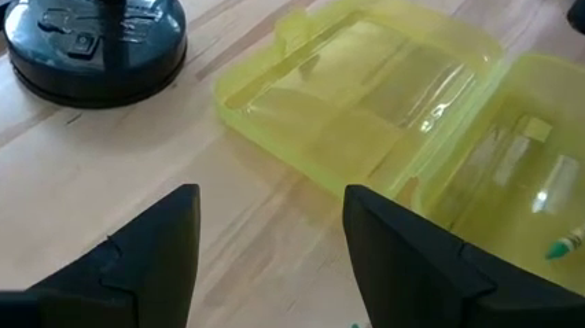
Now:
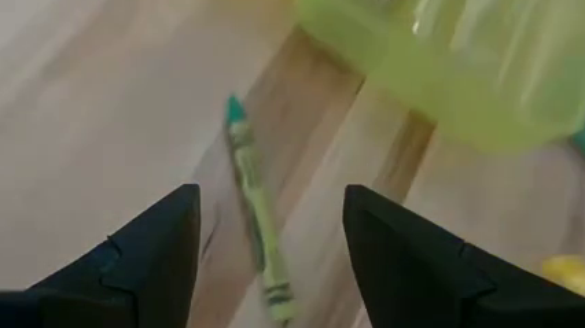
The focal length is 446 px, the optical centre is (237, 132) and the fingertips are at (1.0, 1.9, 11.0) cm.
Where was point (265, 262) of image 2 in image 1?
out of view
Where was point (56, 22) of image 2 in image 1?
[217, 258]
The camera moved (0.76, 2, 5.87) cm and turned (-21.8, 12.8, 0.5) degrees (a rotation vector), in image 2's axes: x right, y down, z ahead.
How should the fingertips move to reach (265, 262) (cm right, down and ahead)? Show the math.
In image 1: out of view, so can't triangulate
Depth by eye ≈ 17.2 cm
Right of the camera = (x - centre x) · depth / focal length = (265 - 237) · 17.2 / 446 = 1.1 cm
Down from the camera = (y - centre y) · depth / focal length = (262 - 132) · 17.2 / 446 = 5.0 cm
Offset = (right, down, depth) - fingertips = (1.1, 5.0, 17.2) - (1.0, 1.9, 11.0) = (0.1, 3.1, 6.2) cm
Between the fingers? no
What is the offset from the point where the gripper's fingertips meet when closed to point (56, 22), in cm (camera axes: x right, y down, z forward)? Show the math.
In image 1: (217, 258)
Lens distortion: small
With the camera's turn undone = (217, 258) rotated by (21.8, -12.8, -0.5) degrees = (116, 86)
Parallax in y = 86 - 22 = 64 px
Pixels from centre = 86 - 132 = -46 px
Depth = (focal length · move down - pixels from centre · move ahead) / parallax = (446 · 2 - (-46) · 5.87) / 64 = (892 - (-270.02)) / 64 = 1162.02 / 64 = 18.2 cm
Right of the camera = (x - centre x) · depth / focal length = (56 - 237) · 18.2 / 446 = -7.4 cm
Down from the camera = (y - centre y) · depth / focal length = (22 - 132) · 18.2 / 446 = -4.5 cm
Offset = (right, down, depth) - fingertips = (-7.4, -4.5, 18.2) - (1.0, 1.9, 11.0) = (-8.4, -6.4, 7.2) cm
Between the fingers? no
